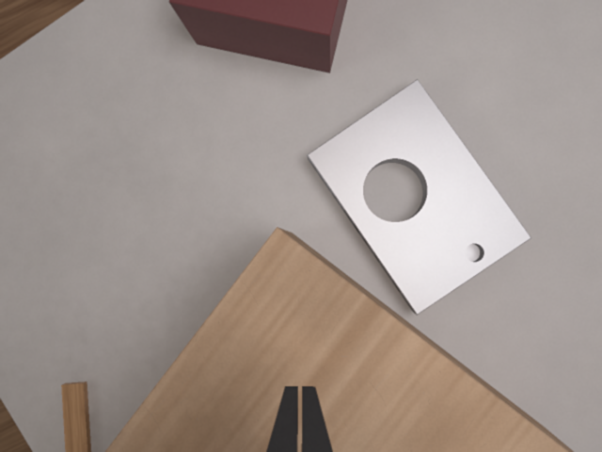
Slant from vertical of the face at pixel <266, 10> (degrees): 90
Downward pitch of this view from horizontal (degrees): 86
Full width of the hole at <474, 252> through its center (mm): 10
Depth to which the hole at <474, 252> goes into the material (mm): 7
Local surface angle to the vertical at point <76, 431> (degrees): 90
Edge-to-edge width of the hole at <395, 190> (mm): 33
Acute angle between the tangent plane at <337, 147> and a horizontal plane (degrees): 0
